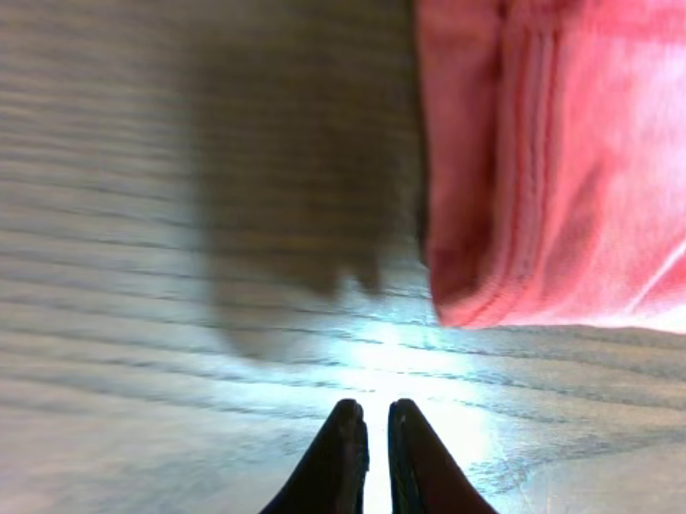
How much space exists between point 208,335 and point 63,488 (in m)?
0.07

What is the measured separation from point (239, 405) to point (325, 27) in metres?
0.10

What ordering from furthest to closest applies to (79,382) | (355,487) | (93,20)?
(79,382)
(93,20)
(355,487)

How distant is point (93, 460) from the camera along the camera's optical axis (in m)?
0.13

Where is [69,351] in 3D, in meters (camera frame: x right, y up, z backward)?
(-0.070, -0.024, -0.124)

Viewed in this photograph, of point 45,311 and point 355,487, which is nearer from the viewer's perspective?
point 355,487

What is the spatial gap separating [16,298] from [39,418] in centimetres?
3.5

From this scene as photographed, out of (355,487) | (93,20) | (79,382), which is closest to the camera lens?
(355,487)

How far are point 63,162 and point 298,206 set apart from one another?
0.05 metres

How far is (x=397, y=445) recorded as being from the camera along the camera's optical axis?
7.3cm

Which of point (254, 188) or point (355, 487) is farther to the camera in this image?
point (254, 188)

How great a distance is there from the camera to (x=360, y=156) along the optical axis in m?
0.11

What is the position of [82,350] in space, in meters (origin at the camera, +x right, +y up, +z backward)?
(-0.067, -0.024, -0.124)

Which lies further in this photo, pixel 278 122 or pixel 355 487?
pixel 278 122

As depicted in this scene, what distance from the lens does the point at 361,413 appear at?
0.09 m

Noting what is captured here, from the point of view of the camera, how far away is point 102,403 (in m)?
0.13

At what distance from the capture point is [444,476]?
0.06 meters

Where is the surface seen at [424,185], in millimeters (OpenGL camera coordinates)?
(20, 17, -111)

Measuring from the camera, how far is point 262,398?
12.8cm

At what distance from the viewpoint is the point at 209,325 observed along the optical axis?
0.400 ft

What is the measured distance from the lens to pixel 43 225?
115 mm

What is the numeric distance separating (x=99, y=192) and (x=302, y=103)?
5.2 centimetres
